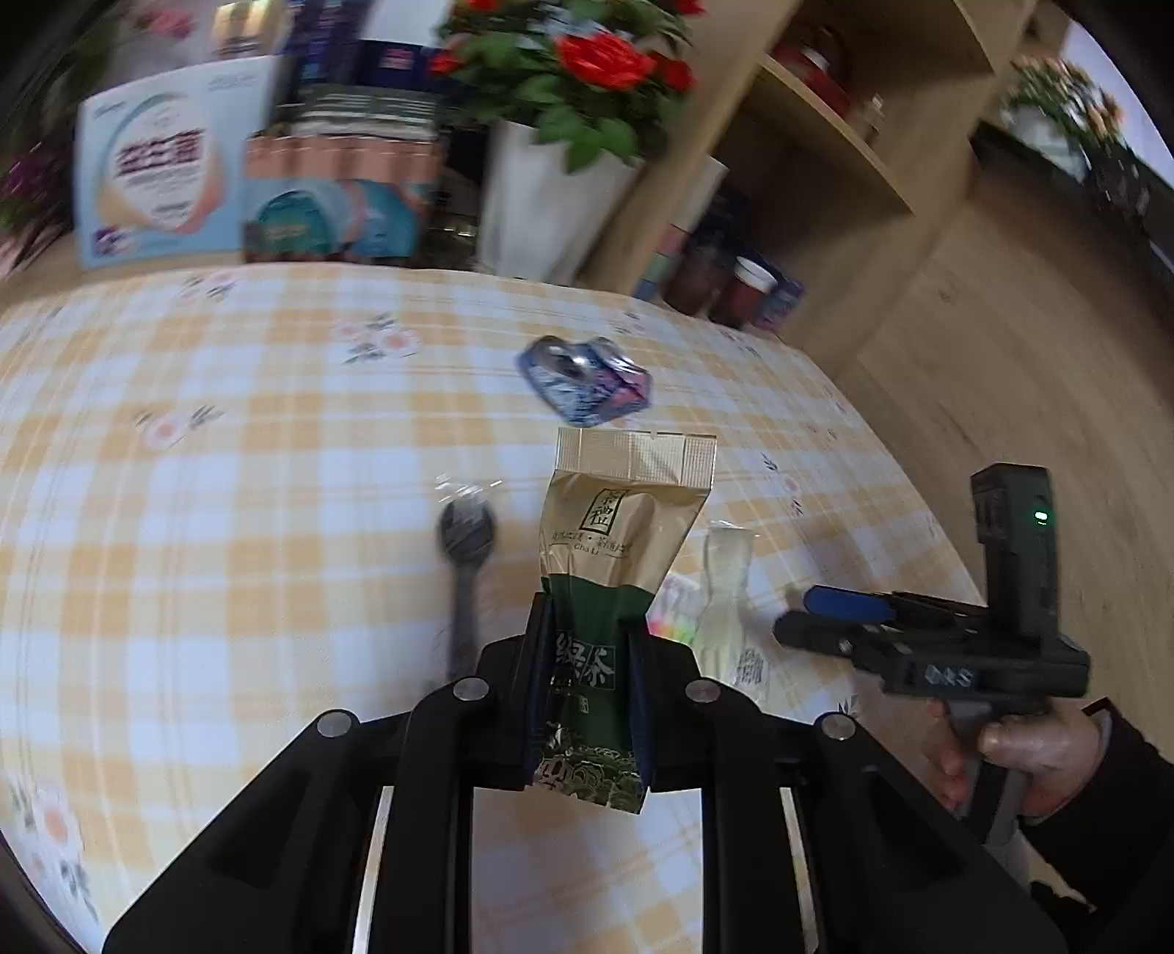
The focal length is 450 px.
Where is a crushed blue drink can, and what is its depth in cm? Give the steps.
Pixel: (587, 378)
Edge pixels: (544, 335), (625, 416)
Size in pixels = √((625 − 544)² + (416 − 335)²) = 115 px
Physical size ≈ 8.6 cm
Depth = focal length × physical size ÷ size in pixels = 450 × 8.6 ÷ 115 = 33.7 cm
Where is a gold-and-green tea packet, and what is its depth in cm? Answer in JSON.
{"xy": [624, 529], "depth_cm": 11.6}
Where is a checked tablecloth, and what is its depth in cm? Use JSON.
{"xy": [219, 439], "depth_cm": 19.0}
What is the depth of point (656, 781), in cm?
6.2
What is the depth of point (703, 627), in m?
0.243
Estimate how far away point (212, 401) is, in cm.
20.1
